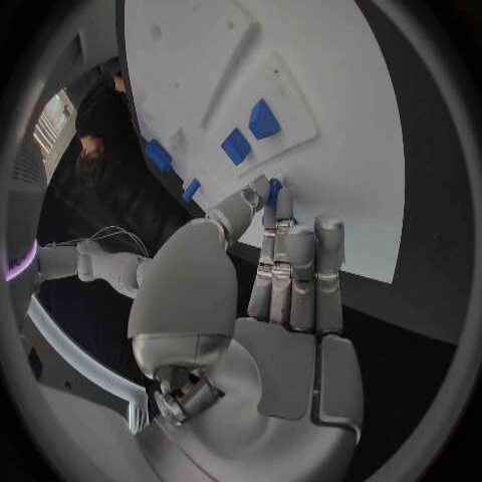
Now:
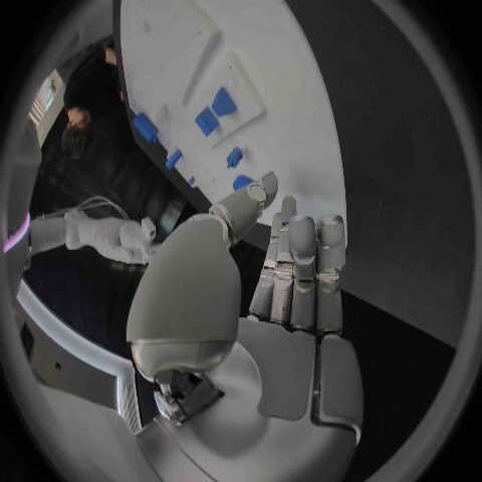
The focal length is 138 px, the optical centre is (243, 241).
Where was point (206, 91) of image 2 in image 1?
[236, 108]
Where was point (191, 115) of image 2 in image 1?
[214, 140]
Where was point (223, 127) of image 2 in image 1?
[256, 152]
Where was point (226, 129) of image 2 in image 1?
[260, 155]
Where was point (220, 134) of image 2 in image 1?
[252, 161]
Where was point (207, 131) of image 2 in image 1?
[238, 158]
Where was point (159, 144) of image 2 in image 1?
[174, 173]
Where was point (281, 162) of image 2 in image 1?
[331, 195]
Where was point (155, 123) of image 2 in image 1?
[168, 150]
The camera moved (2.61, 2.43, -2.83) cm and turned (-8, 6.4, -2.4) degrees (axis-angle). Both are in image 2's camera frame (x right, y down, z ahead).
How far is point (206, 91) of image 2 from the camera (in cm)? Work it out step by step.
In image 1: (236, 108)
Lens distortion: too large to triangulate
Depth ≈ 10.4 cm
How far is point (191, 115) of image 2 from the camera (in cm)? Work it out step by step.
In image 1: (214, 140)
Lens distortion: too large to triangulate
Depth ≈ 15.1 cm
